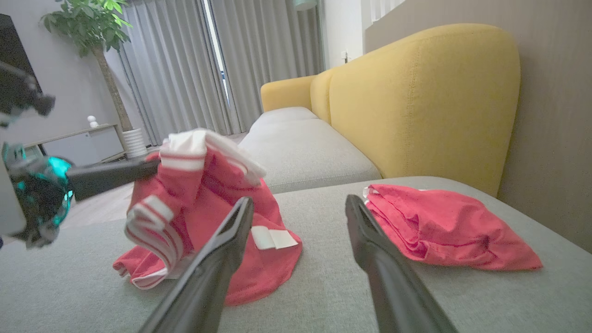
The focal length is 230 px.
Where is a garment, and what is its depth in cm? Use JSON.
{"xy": [183, 200], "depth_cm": 21.6}
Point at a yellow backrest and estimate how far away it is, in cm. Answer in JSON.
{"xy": [424, 95], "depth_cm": 53.4}
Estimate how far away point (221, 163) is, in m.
0.232
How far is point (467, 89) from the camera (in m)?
0.523
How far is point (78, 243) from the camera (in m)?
0.400
